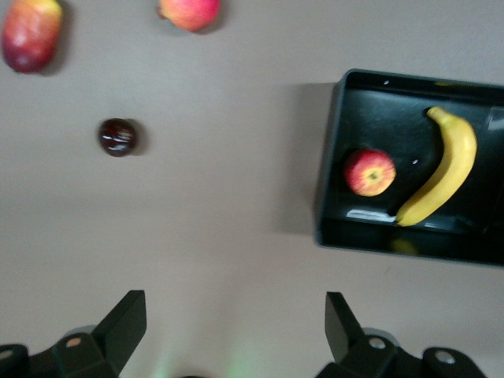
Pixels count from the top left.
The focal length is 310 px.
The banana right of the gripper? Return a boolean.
true
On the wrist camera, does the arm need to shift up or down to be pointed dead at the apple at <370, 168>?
Up, as the camera sees it.
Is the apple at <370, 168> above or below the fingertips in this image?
In the image, the apple at <370, 168> is above the fingertips.
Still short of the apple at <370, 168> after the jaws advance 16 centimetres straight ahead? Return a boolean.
true
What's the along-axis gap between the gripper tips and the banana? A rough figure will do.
Something like 30 centimetres.
